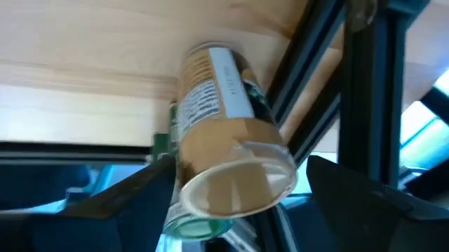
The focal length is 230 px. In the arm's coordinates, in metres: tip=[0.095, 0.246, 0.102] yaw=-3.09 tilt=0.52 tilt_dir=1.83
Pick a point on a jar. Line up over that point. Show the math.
Jar: pixel (228, 133)
Where the gripper would land: (245, 162)
Gap right in the picture ~ -0.007 m
Gap up in the picture ~ 0.010 m
Picture right, in the arm's axes = (cos(yaw), sin(yaw)) = (cos(-3.09), sin(-3.09)) = (-0.999, -0.052)
Picture up, in the arm's axes = (-sin(yaw), cos(yaw)) = (0.052, -0.999)
Move = gap right * picture right + gap up * picture up = -0.007 * (-0.999, -0.052) + 0.010 * (0.052, -0.999) = (0.008, -0.010) m
Goal = tip + move = (0.095, 0.246) + (0.008, -0.010) = (0.103, 0.236) m
Distance to move = sqrt(0.008**2 + (-0.010)**2) = 0.013 m
Lined up before moving (within 0.02 m)? 0.013 < 0.02, so yes
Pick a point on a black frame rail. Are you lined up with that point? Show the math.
Black frame rail: pixel (365, 83)
Where the gripper would land: (245, 162)
Gap right in the picture ~ 0.062 m
Gap up in the picture ~ 0.024 m
Picture right, in the arm's axes = (cos(yaw), sin(yaw)) = (cos(-3.09), sin(-3.09)) = (-0.999, -0.052)
Picture up, in the arm's axes = (-sin(yaw), cos(yaw)) = (0.052, -0.999)
Move = gap right * picture right + gap up * picture up = 0.062 * (-0.999, -0.052) + 0.024 * (0.052, -0.999) = (-0.061, -0.027) m
Goal = tip + move = (0.095, 0.246) + (-0.061, -0.027) = (0.034, 0.219) m
Distance to move = sqrt((-0.061)**2 + (-0.027)**2) = 0.067 m
Lined up (within 0.02 m)? 0.067 >= 0.02, so no
